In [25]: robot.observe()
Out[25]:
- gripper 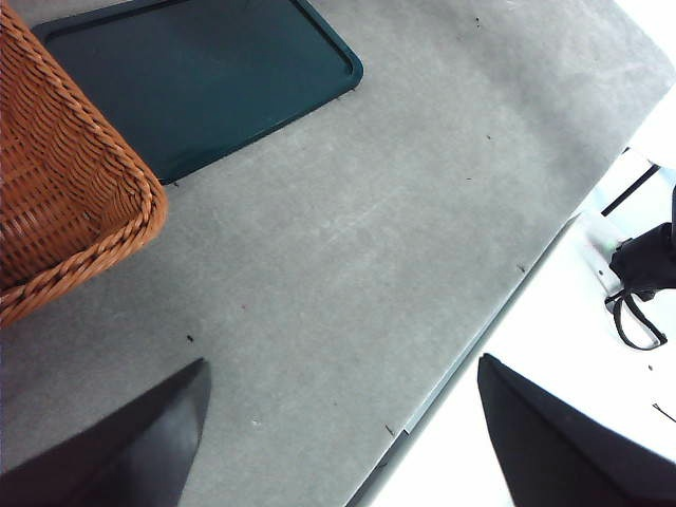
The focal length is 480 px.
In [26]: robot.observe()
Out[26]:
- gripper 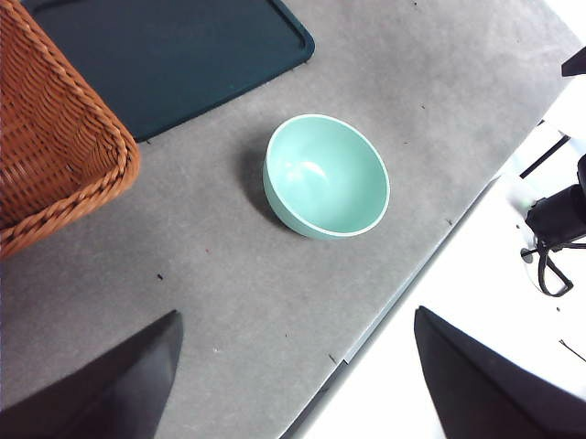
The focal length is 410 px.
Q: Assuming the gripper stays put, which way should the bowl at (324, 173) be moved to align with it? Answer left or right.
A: left
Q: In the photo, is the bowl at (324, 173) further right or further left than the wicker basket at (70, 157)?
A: right
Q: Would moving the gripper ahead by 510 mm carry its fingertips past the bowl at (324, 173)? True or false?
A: true
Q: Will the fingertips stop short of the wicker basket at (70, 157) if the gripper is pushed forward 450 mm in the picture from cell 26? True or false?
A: false
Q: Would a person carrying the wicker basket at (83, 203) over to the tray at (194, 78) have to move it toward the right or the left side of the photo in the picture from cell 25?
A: right
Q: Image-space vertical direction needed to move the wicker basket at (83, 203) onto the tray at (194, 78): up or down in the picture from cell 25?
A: up
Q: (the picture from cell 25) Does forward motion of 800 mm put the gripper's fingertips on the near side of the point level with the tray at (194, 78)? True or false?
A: false
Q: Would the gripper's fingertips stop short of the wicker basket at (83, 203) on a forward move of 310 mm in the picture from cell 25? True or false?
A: false
